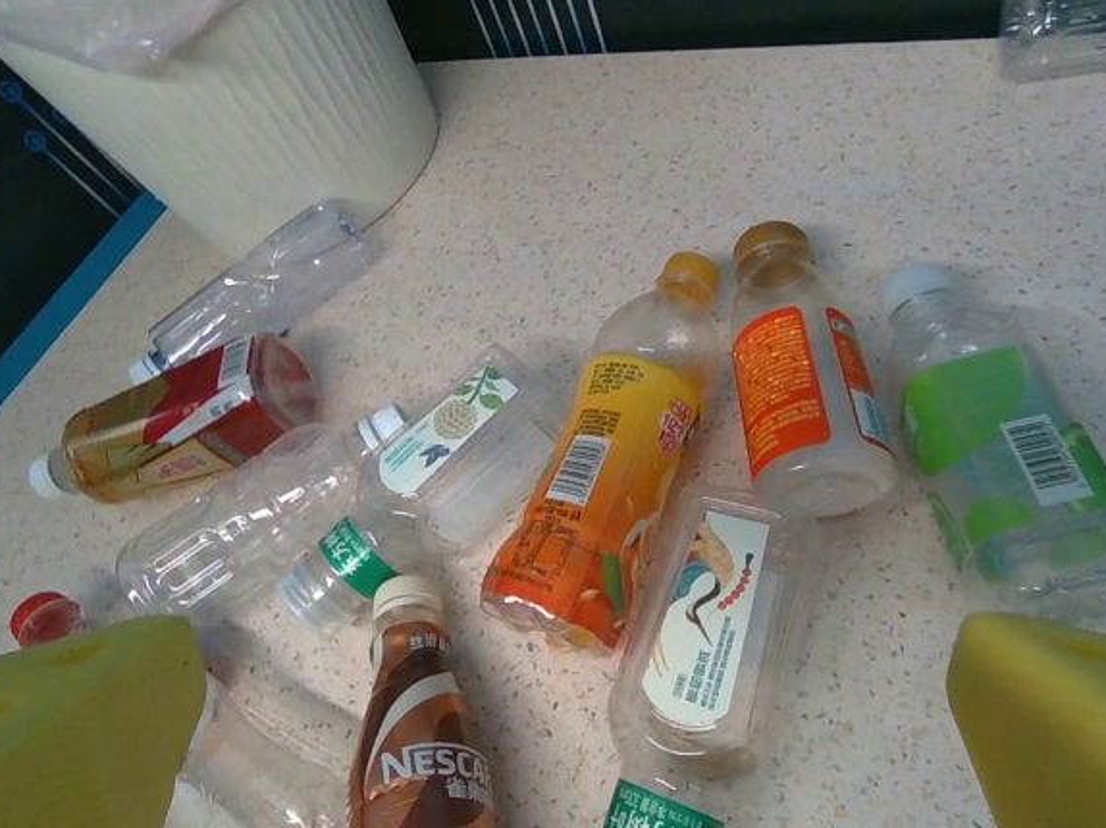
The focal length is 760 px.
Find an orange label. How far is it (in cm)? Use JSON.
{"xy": [783, 409], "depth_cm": 30.8}
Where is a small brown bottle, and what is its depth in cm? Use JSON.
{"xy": [419, 775], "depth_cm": 27.7}
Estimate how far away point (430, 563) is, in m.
0.365
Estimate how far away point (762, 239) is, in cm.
38.5
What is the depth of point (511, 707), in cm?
33.6
